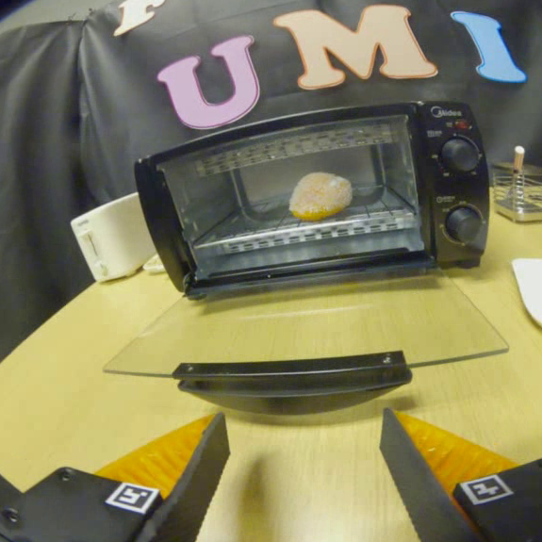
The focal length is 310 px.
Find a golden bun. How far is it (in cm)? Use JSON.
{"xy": [320, 196], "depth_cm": 32.3}
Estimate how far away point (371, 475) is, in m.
0.14
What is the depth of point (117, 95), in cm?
61.3
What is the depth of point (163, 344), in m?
0.29
